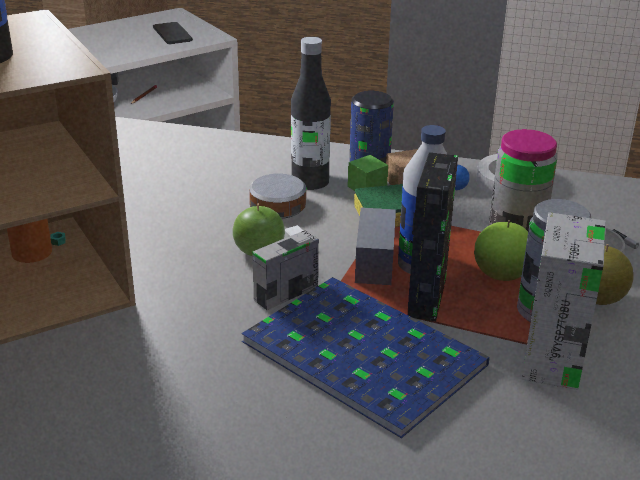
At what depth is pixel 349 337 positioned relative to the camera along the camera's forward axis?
112.9cm

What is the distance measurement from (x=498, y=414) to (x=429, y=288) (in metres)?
0.187

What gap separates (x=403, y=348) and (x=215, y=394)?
0.227 m

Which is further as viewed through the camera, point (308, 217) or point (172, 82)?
point (172, 82)

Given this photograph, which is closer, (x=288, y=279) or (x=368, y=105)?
(x=288, y=279)

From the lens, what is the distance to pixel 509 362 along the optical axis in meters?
1.113

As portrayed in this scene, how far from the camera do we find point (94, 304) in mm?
1190

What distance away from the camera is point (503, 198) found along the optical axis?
1.311m

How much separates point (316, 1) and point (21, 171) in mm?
4330

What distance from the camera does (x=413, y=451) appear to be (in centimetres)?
98.6

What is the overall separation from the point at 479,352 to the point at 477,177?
1.475ft

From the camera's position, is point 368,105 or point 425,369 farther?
point 368,105

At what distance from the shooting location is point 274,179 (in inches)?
55.94

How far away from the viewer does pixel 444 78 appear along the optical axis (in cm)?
288.7

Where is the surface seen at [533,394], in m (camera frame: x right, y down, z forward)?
(0.241, 0.174, 1.065)

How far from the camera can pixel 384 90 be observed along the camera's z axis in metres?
4.218

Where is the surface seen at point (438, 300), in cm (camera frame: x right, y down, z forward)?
(14.6, 7.5, 116.5)
